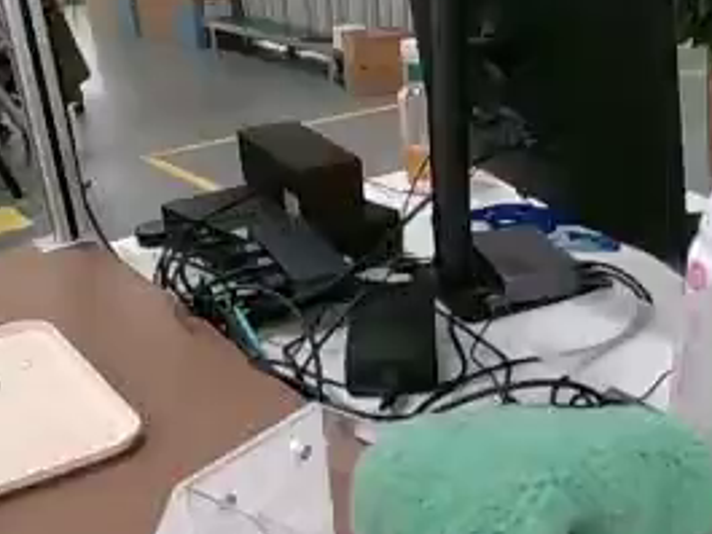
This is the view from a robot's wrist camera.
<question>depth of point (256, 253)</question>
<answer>around 113.6 centimetres</answer>
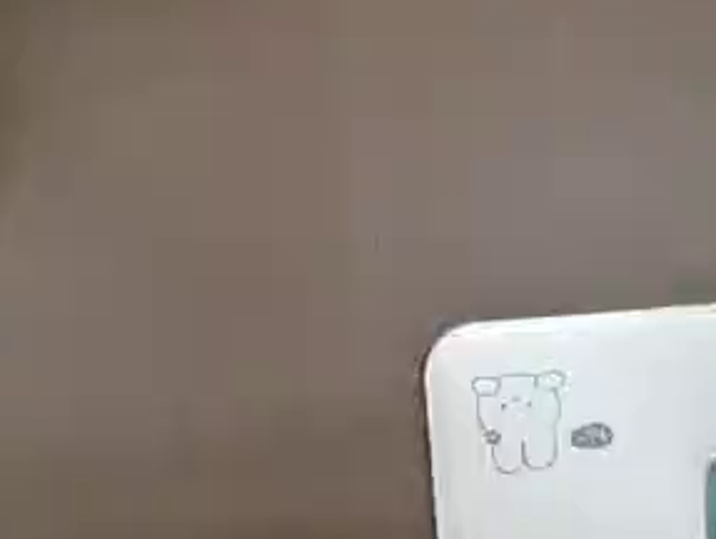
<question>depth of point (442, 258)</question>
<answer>around 62.4 centimetres</answer>
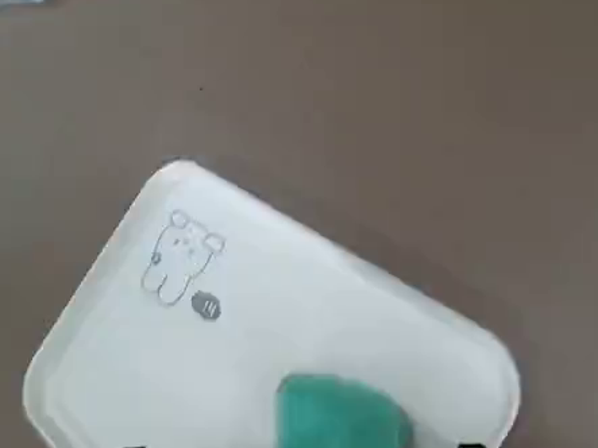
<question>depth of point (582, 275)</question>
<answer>around 25.4 centimetres</answer>
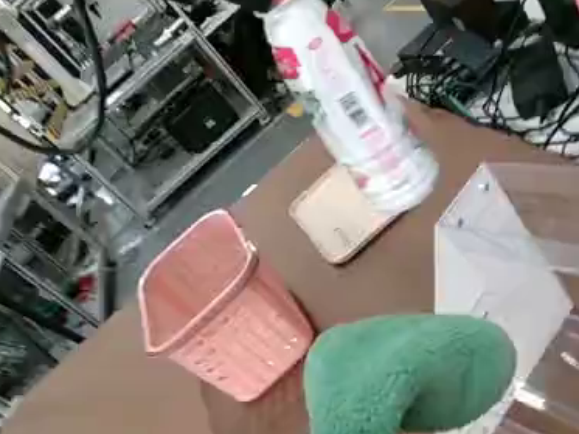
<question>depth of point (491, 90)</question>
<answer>around 105.3 centimetres</answer>
